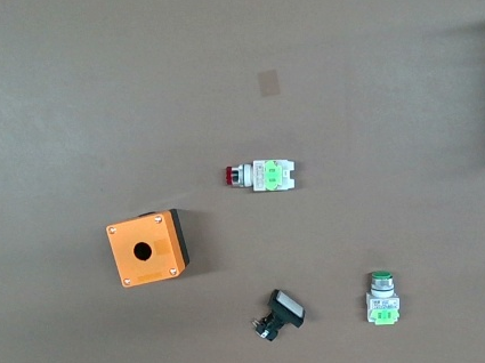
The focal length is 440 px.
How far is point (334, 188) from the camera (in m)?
0.558
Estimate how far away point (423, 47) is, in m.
0.525
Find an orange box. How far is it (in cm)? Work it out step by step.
Pixel: (146, 242)
Opposite edges: (140, 217), (157, 280)
Size in pixels = sqrt((157 - 140)**2 + (280 - 217)**2) = 65 px
True size ~ 7.6 cm
Distance = focal length * true size / size in pixels = 440 * 7.6 / 65 = 51.4 cm
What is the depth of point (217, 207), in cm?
56.8
